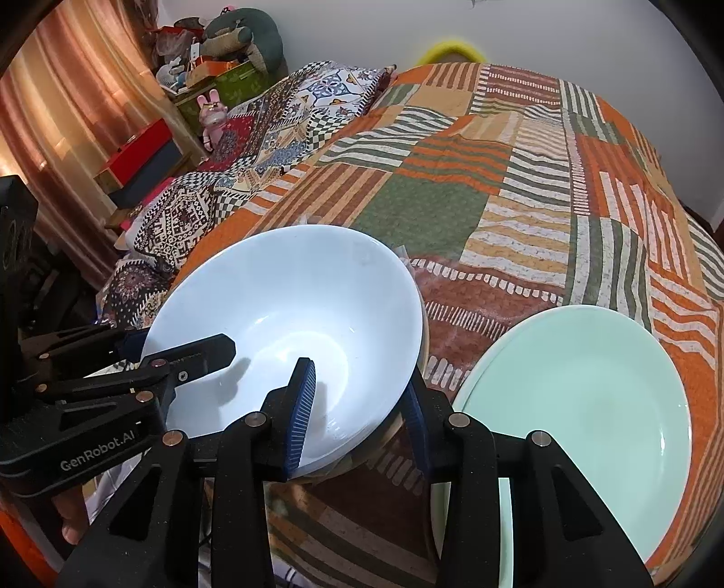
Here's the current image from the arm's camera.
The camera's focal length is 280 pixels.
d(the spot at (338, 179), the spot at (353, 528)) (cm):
31.9
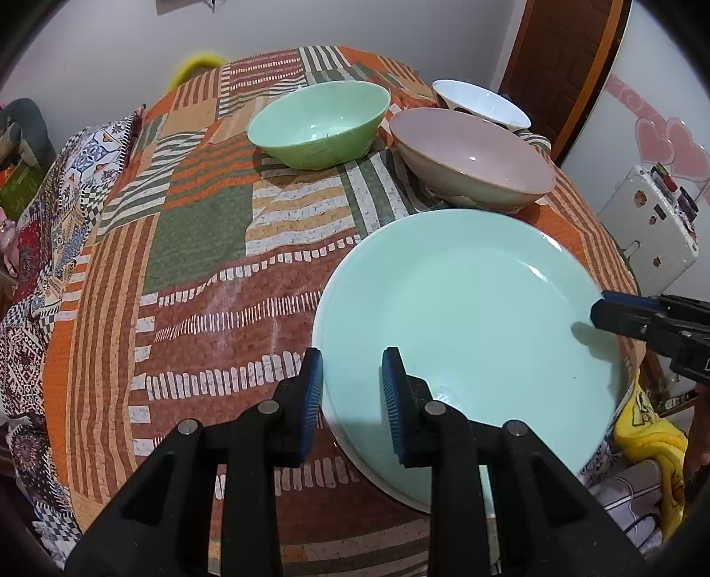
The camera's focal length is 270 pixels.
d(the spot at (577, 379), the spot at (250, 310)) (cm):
21.2
